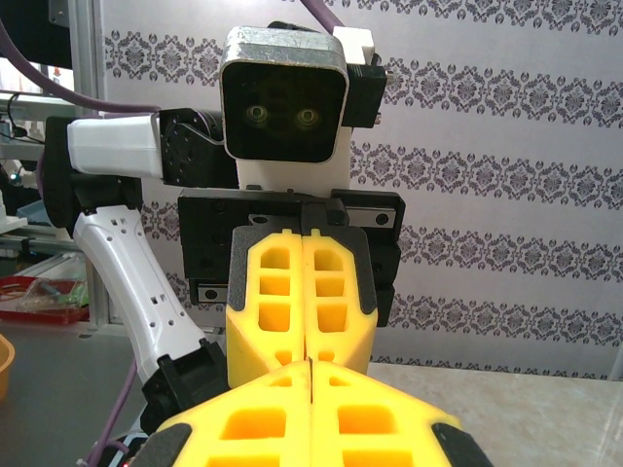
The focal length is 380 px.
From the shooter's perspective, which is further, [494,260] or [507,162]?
[494,260]

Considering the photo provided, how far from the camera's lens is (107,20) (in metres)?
0.589

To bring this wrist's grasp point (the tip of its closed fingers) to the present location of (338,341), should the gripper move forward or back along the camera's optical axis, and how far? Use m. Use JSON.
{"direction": "forward", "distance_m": 0.022}

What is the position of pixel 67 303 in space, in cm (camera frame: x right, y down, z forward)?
(-46.6, 12.5, 72.5)

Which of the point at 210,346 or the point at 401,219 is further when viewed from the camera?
the point at 210,346

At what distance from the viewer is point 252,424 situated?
0.236ft

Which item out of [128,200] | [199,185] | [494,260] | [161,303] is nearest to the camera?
[199,185]

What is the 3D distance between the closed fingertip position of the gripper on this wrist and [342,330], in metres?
0.035

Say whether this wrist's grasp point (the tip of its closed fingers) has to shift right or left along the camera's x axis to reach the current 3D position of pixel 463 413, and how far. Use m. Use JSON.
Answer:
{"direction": "right", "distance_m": 0.225}

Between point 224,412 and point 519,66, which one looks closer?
point 224,412

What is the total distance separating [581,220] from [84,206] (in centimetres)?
77.1

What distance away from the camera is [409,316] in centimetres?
72.8

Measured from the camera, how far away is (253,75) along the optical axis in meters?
0.128

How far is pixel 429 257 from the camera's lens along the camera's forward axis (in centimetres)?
69.6

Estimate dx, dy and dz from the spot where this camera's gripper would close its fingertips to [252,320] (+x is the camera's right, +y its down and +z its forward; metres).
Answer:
(-0.019, -0.010, 0.023)

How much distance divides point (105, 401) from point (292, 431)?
1.858 feet

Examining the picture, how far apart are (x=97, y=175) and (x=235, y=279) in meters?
0.356

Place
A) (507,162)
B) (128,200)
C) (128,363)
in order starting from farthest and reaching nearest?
(507,162) > (128,363) > (128,200)

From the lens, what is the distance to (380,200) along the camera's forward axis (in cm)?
18.0

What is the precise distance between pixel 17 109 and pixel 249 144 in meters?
0.749

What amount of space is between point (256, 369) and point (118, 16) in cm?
67.3

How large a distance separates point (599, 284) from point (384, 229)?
732 millimetres

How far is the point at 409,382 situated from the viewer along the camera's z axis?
62.7 cm

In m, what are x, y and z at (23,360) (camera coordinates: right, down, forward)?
(-0.443, 0.189, 0.583)

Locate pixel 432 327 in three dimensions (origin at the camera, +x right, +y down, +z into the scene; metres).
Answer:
(0.232, 0.173, 0.734)

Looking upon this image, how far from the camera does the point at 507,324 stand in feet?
2.402

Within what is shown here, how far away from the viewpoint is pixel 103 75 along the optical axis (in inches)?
24.04
